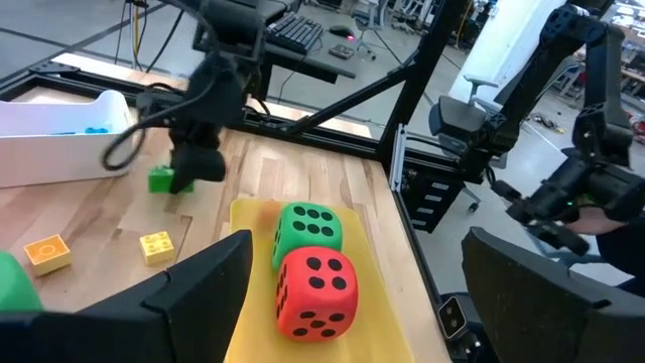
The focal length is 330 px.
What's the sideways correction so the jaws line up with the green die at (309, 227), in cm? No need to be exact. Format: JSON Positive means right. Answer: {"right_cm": -3}
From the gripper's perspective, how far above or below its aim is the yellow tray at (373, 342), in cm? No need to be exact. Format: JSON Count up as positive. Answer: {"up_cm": -27}
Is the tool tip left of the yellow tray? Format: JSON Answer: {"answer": true}
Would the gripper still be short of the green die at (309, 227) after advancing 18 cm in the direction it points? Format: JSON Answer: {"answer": true}
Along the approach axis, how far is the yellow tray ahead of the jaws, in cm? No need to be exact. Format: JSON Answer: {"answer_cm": 22}
